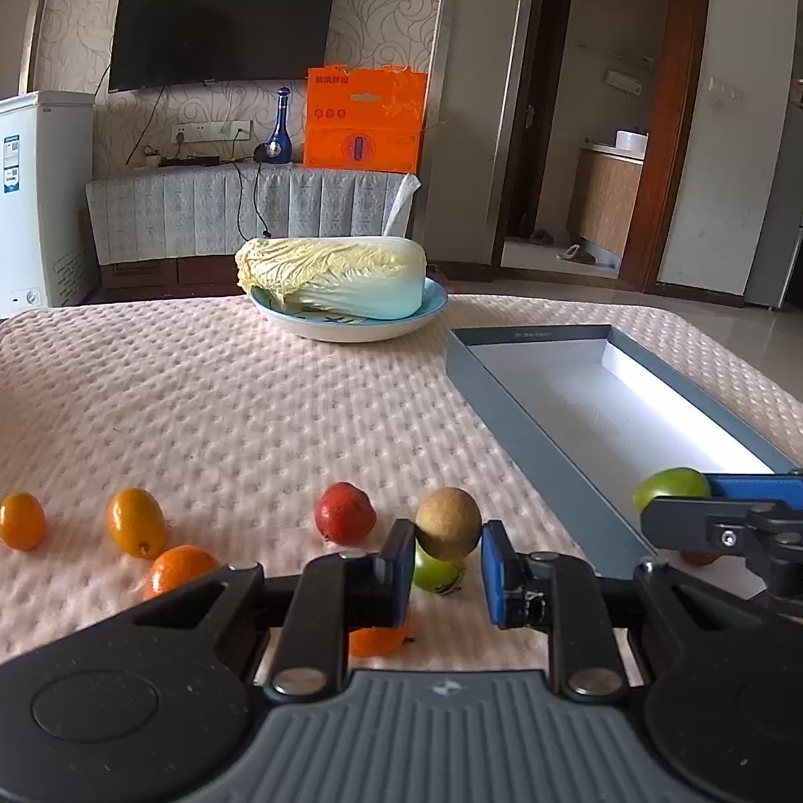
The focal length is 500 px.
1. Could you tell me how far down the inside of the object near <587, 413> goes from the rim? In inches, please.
Roughly 1.6 in
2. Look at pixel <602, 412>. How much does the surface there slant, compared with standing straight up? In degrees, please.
Roughly 90°
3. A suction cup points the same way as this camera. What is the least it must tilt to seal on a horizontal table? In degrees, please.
Roughly 59°
